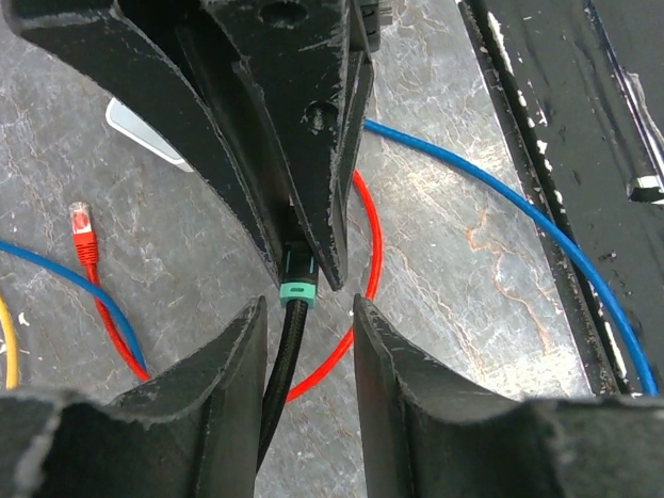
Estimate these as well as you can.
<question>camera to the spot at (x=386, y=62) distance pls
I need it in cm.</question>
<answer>Roughly 30.8 centimetres.</answer>
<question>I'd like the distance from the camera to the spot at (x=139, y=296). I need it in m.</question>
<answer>Roughly 0.310 metres.</answer>
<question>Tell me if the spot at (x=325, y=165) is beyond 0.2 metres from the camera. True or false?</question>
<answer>False.</answer>
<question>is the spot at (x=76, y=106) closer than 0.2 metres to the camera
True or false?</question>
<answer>False.</answer>
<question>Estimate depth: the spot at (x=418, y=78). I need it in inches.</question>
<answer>Roughly 12.0 inches.</answer>
